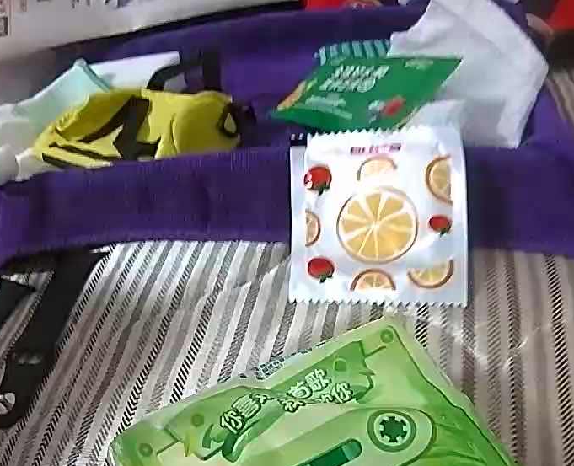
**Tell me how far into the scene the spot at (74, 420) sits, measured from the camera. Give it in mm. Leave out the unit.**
166

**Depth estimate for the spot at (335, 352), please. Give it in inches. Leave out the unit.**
4.4

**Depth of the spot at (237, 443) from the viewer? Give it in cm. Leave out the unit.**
9.7

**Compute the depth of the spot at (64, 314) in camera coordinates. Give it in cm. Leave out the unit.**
21.1

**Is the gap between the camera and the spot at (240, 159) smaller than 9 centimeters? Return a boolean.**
False

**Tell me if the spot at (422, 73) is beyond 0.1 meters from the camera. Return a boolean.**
True

